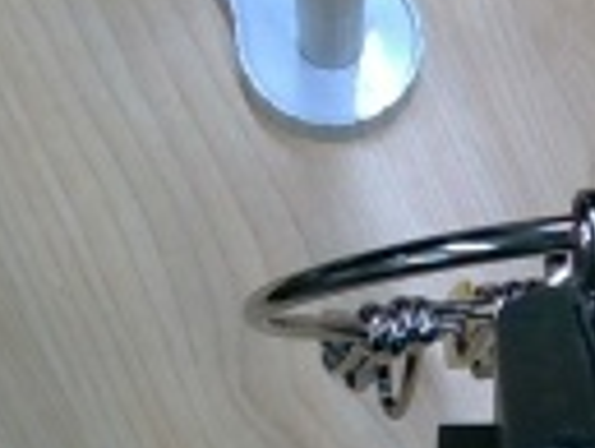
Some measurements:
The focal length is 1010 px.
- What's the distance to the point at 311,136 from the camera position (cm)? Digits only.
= 33
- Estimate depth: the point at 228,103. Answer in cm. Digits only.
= 33
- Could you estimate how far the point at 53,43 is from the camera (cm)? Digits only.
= 34
